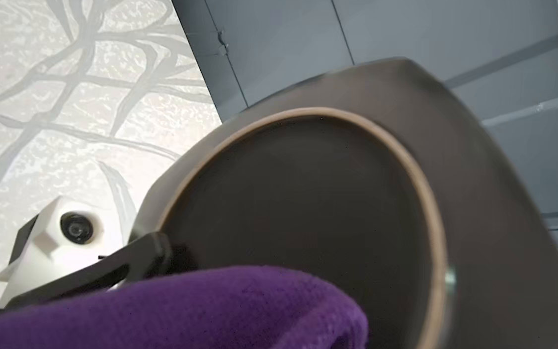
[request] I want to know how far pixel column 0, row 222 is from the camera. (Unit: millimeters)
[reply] 555
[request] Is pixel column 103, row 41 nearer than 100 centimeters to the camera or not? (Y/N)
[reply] Y.
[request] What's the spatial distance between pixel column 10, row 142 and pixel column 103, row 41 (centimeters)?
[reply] 22.8
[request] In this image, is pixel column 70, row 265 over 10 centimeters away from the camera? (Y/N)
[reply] Y.
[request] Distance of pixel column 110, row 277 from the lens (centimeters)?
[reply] 15.6
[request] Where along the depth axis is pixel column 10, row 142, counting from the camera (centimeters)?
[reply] 57.9
